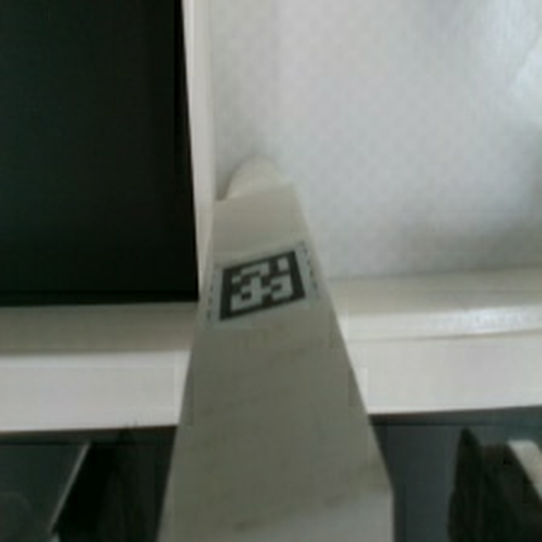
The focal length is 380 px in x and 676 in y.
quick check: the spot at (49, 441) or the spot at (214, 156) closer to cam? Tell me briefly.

The spot at (214, 156) is the nearer one.

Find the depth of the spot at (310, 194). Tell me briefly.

About 18.1 centimeters from the camera.

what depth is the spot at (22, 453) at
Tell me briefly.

I'd estimate 20.4 centimeters.

